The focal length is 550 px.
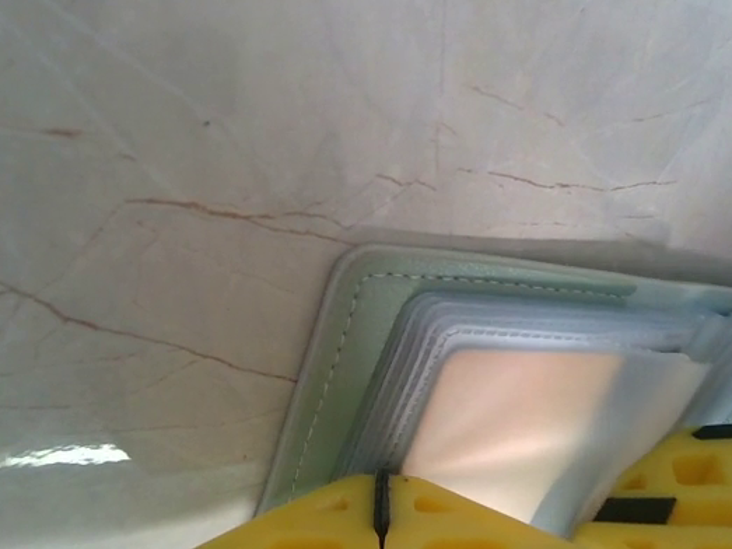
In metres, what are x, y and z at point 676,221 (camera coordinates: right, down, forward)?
(0.060, -0.010, 0.105)

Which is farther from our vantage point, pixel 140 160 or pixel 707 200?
pixel 707 200

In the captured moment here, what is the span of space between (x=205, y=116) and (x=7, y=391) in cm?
3.8

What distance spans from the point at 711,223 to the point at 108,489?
12.0 centimetres

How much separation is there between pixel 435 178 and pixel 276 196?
22 millimetres

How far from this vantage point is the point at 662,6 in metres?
0.075

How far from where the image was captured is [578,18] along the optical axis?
6.9 centimetres

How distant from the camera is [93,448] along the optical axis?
0.070m

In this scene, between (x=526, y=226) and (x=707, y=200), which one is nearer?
(x=526, y=226)

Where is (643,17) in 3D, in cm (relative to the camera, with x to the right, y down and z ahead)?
(3.7, -3.5, 7.4)

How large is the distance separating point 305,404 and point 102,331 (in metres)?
0.032

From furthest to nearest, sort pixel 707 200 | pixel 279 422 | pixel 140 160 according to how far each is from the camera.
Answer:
pixel 707 200 > pixel 279 422 > pixel 140 160

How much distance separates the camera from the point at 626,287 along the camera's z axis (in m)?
0.104

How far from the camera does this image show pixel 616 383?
110 mm

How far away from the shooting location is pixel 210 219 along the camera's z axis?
0.061m

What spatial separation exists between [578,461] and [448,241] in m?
0.068

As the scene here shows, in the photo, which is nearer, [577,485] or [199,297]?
[199,297]

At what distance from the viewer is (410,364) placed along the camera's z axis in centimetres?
8.2

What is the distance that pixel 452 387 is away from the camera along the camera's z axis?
0.287ft

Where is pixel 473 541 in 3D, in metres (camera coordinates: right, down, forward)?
(0.014, 0.034, 0.067)

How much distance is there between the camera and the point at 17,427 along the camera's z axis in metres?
0.064

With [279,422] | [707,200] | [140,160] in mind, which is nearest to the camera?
[140,160]

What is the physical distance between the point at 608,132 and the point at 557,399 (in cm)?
5.0
